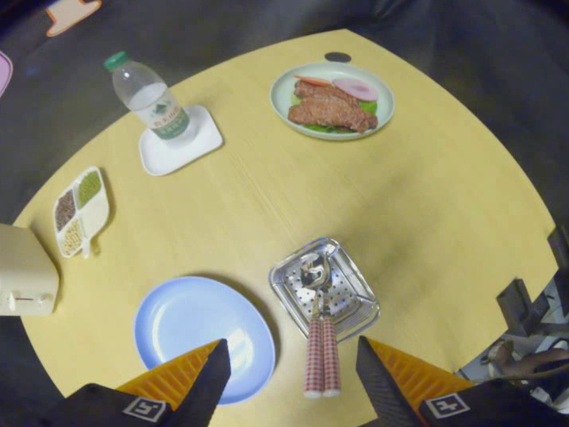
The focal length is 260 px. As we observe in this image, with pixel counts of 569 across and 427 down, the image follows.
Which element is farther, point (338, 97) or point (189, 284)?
point (338, 97)

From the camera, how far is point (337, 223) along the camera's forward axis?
344mm

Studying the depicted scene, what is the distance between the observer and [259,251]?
1.121 feet

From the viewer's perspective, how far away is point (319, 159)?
0.384m

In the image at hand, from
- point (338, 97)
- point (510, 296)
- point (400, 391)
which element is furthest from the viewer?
point (338, 97)

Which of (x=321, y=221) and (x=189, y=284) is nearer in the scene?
(x=189, y=284)

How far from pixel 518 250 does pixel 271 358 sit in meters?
0.421

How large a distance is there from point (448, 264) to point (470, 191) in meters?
0.144

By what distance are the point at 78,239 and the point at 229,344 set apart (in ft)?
1.107

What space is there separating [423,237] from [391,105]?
0.264 metres

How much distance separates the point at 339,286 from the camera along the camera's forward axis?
304mm

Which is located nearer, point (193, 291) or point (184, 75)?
point (193, 291)

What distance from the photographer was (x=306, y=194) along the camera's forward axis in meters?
0.365

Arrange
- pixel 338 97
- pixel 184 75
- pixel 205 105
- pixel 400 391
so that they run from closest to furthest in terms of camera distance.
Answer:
pixel 400 391
pixel 338 97
pixel 205 105
pixel 184 75

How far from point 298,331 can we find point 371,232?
17.7 centimetres

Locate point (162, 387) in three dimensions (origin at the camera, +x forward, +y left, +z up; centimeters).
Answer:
(7.4, 5.2, -7.8)

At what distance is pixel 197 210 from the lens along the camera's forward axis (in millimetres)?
371

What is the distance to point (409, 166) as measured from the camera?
362 millimetres

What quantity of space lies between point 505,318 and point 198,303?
1.496 ft

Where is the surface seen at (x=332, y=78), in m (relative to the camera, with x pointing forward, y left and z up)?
(0.436, -0.088, 0.303)

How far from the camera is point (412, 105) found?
0.408 metres

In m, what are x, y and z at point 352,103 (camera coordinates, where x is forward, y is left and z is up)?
(0.369, -0.104, 0.203)

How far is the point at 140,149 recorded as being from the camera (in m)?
0.411
